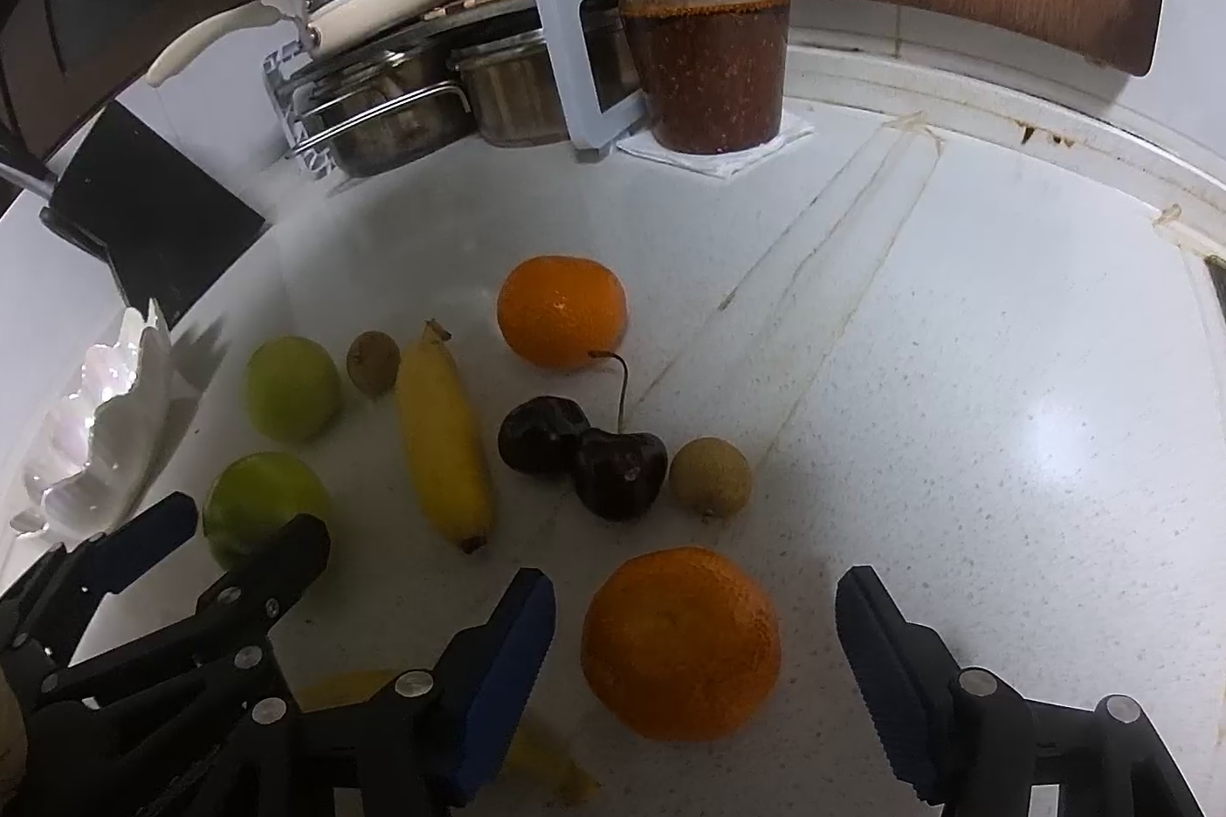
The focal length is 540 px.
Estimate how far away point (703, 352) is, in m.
0.201
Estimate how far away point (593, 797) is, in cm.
11.3
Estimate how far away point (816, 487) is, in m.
0.162
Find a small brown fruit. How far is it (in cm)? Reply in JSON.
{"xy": [712, 481], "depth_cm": 14.7}
